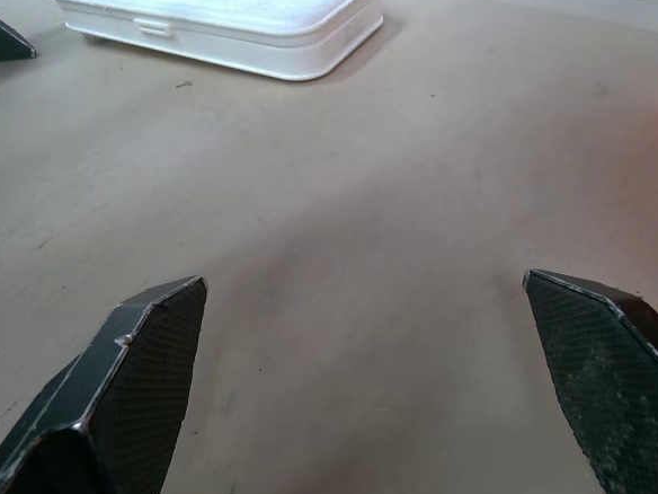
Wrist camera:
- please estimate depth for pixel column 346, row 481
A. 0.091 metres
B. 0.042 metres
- A
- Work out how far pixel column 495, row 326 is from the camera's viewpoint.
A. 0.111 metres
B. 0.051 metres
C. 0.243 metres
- A
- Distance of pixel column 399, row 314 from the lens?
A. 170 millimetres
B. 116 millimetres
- B
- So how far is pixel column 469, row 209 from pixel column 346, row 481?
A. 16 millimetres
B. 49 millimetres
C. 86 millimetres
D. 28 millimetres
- C
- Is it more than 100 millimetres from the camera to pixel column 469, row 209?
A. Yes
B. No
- A
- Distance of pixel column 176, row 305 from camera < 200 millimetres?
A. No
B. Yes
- B
